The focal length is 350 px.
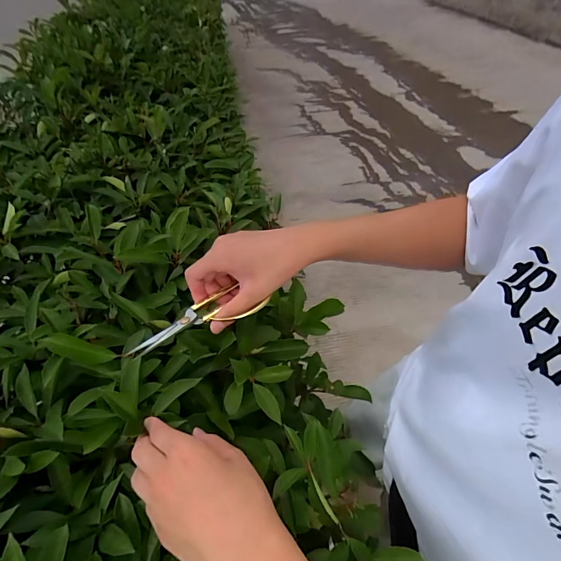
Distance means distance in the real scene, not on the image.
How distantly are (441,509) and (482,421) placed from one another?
0.11 m

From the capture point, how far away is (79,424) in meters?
0.39

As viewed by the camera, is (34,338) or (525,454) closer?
(525,454)

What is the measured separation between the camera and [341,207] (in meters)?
2.67

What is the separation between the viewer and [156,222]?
2.303ft

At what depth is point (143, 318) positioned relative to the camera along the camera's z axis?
18.37 inches

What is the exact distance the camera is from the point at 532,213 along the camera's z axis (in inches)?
10.97

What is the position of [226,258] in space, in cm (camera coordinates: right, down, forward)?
(-5.6, -2.3, 36.9)

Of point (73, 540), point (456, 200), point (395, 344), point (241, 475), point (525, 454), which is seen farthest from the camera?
point (395, 344)

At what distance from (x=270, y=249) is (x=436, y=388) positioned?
9.14 inches

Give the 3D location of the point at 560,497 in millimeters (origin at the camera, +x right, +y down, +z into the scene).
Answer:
(165, 128, 208)

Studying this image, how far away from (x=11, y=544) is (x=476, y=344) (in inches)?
16.76

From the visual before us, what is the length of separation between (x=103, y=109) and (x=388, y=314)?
152.6cm

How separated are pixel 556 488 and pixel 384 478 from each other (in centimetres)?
28.9

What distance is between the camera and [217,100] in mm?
1123

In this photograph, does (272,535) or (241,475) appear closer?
(272,535)

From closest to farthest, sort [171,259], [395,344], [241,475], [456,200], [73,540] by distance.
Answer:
[241,475], [73,540], [456,200], [171,259], [395,344]

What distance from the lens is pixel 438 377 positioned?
0.38 metres

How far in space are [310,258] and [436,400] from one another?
0.655 ft

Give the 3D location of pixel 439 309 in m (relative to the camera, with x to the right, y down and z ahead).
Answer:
(0.820, 0.150, 1.817)

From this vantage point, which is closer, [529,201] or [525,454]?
[525,454]

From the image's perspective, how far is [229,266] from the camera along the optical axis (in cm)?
37.2

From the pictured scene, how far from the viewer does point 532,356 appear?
0.808 feet
